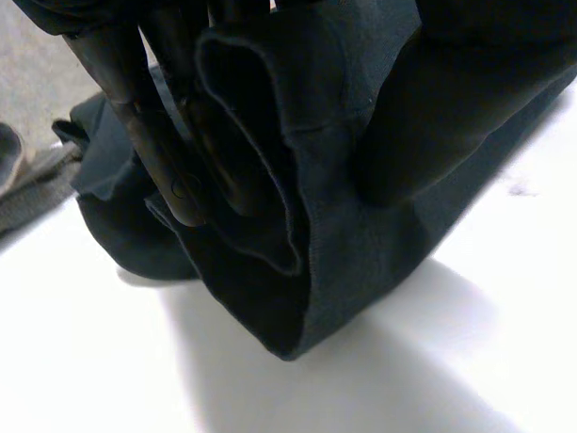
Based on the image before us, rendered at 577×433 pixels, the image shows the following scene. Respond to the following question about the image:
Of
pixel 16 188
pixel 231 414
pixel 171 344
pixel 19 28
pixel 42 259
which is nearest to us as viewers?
pixel 231 414

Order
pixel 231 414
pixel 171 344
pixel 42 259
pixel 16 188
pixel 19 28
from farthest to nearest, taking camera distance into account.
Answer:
1. pixel 19 28
2. pixel 16 188
3. pixel 42 259
4. pixel 171 344
5. pixel 231 414

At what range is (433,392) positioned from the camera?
12.9cm

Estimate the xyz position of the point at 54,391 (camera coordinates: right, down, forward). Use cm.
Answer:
(-10.1, 7.5, 15.8)

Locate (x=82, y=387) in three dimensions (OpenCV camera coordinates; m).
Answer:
(-0.089, 0.074, 0.159)

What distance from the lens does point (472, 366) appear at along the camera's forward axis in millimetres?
133

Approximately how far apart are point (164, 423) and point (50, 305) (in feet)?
0.36

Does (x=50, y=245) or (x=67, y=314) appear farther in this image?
(x=50, y=245)

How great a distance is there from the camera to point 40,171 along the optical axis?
323mm

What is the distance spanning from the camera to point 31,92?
0.59 meters

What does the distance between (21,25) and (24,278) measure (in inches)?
20.18

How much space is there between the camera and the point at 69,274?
224 millimetres

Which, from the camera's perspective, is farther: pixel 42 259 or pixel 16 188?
pixel 16 188

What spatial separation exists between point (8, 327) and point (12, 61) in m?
0.54

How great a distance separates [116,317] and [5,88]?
1.880 ft

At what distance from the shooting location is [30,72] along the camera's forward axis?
579mm

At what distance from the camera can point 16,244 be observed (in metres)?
0.28

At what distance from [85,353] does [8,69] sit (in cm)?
58.7

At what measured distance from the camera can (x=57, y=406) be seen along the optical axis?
0.503 ft

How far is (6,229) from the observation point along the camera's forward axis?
0.994ft

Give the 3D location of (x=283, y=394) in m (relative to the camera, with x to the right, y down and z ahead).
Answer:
(-0.002, 0.068, 0.140)

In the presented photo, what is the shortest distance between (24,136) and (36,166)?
35.4cm
